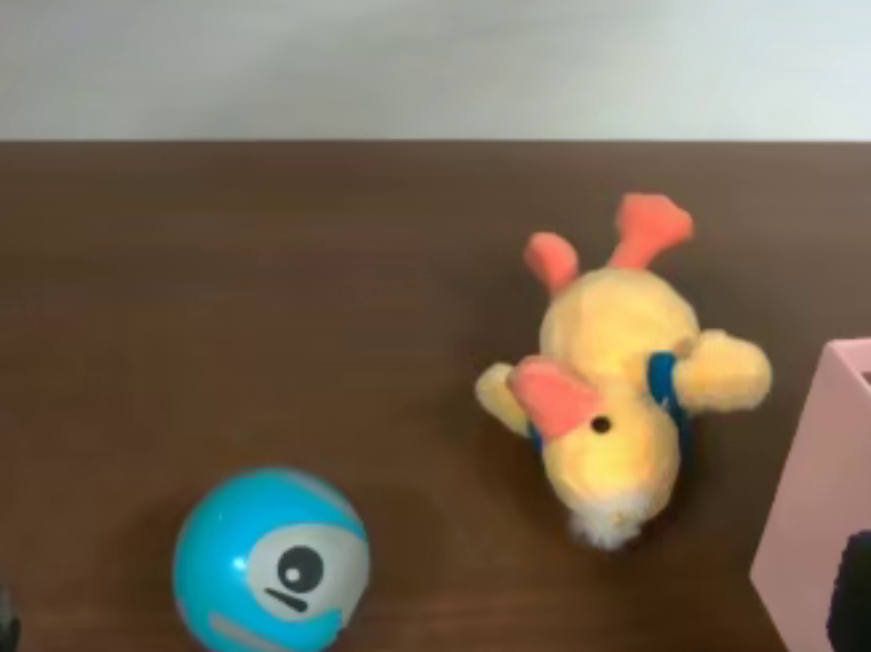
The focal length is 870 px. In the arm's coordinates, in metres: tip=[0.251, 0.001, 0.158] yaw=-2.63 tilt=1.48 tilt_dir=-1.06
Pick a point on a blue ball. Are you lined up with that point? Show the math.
Blue ball: pixel (271, 559)
Going straight down, the gripper lands: below the image
Offset right in the image ≈ -0.041 m
Offset up in the image ≈ 0.100 m
Image right, in the arm's axes = (cos(yaw), sin(yaw)) = (cos(-2.63), sin(-2.63)) = (-0.872, -0.490)
Image up, in the arm's axes = (-sin(yaw), cos(yaw)) = (0.490, -0.872)
Move = offset right · image right + offset up · image up = -0.041 · (-0.872, -0.490) + 0.100 · (0.490, -0.872) = (0.085, -0.067) m
Goal = tip + move = (0.251, 0.001) + (0.085, -0.067) = (0.336, -0.066) m
Length of the move = √(0.085² + (-0.067)²) = 0.108 m
Lined up (within 0.02 m)? 0.108 ≥ 0.02, so no
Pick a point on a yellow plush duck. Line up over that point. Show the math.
Yellow plush duck: pixel (631, 370)
Going straight down, the gripper lands: below the image
Offset right in the image ≈ 0.078 m
Offset up in the image ≈ 0.197 m
Image right, in the arm's axes = (cos(yaw), sin(yaw)) = (cos(-2.63), sin(-2.63)) = (-0.872, -0.490)
Image up, in the arm's axes = (-sin(yaw), cos(yaw)) = (0.490, -0.872)
Move = offset right · image right + offset up · image up = 0.078 · (-0.872, -0.490) + 0.197 · (0.490, -0.872) = (0.029, -0.210) m
Goal = tip + move = (0.251, 0.001) + (0.029, -0.210) = (0.280, -0.209) m
Length of the move = √(0.029² + (-0.210)²) = 0.212 m
Lined up before the move (within 0.02 m)? 0.212 ≥ 0.02, so no
